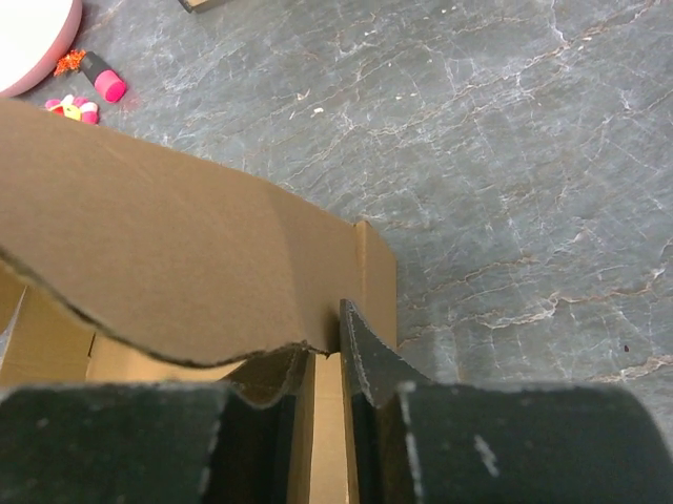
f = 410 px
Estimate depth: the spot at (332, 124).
Approximately 0.309 m.

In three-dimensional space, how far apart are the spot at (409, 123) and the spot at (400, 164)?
Approximately 0.032 m.

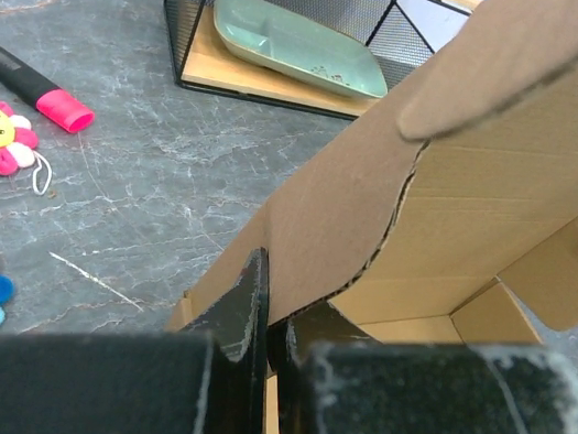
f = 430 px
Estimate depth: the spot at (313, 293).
Approximately 0.091 m.

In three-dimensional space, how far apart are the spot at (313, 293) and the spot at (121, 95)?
Approximately 0.348 m.

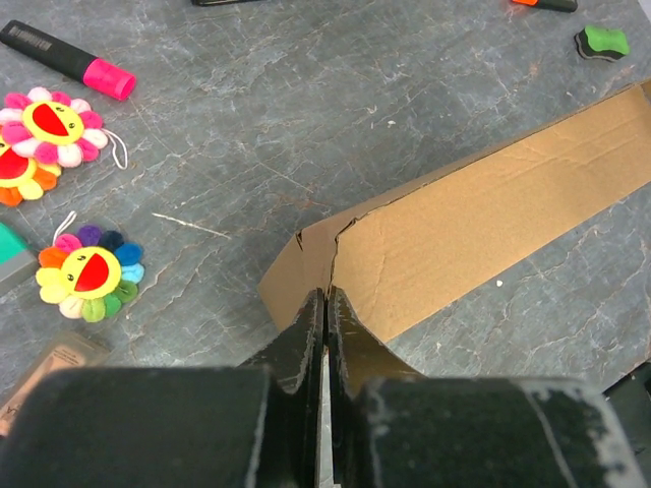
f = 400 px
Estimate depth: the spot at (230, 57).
Approximately 0.390 m.

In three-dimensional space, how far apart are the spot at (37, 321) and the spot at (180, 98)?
Approximately 0.221 m.

